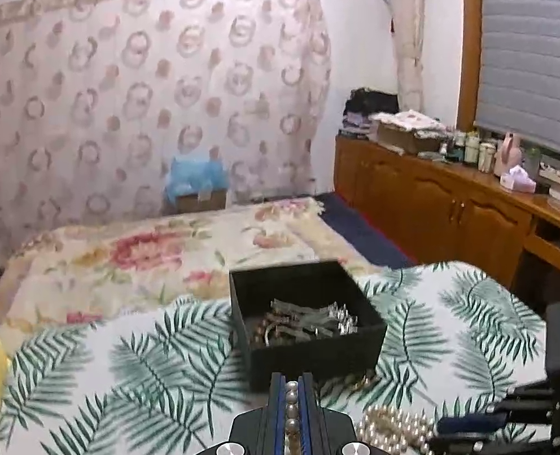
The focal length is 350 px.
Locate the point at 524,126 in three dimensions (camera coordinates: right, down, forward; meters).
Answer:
(1.305, -0.633, 1.510)

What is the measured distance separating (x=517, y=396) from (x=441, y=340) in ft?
0.46

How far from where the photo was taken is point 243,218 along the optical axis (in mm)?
1451

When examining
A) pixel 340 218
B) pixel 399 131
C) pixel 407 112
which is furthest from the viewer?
pixel 407 112

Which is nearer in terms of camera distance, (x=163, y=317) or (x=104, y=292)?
(x=163, y=317)

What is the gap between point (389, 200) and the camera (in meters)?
1.97

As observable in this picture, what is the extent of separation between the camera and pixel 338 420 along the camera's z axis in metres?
0.09

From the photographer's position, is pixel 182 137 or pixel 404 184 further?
pixel 182 137

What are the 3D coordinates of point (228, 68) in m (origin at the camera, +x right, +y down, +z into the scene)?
(-0.320, -1.006, 1.999)

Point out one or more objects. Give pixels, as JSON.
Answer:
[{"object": "thin pearl strand", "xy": [291, 424]}]

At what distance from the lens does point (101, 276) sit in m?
1.01

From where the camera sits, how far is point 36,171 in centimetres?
171.2

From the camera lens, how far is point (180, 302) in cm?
87.1

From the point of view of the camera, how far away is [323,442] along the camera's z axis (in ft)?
0.25

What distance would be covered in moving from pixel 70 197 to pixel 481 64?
259.4cm

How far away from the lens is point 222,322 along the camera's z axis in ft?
1.24

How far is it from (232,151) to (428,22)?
1608 millimetres

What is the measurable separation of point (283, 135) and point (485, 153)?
4.120ft
